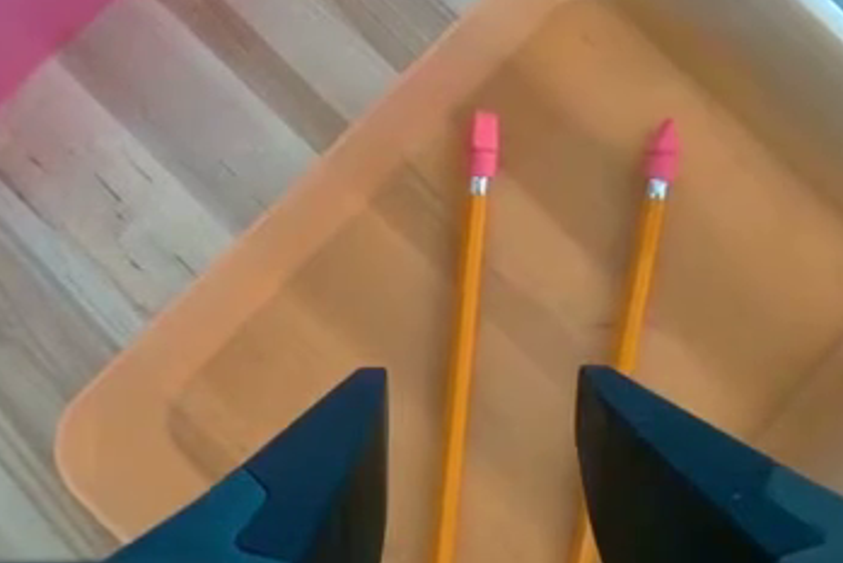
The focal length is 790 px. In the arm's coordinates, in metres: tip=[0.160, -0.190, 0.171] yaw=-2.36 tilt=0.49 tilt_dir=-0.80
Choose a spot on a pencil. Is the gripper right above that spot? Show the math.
Pencil: at (663, 143)
Where the gripper would land: (444, 379)
Offset right in the picture ≈ 0.080 m
Offset up in the picture ≈ 0.087 m
Picture right, in the arm's axes = (cos(yaw), sin(yaw)) = (cos(-2.36), sin(-2.36)) = (-0.710, -0.704)
Picture up, in the arm's axes = (-sin(yaw), cos(yaw)) = (0.704, -0.710)
Move = offset right * picture right + offset up * picture up = 0.080 * (-0.710, -0.704) + 0.087 * (0.704, -0.710) = (0.004, -0.118) m
Target = tip + move = (0.160, -0.190) + (0.004, -0.118) = (0.164, -0.308) m
Distance to move = sqrt(0.004^2 + (-0.118)^2) = 0.118 m
Lined up (within 0.02 m)? 0.118 >= 0.02, so no
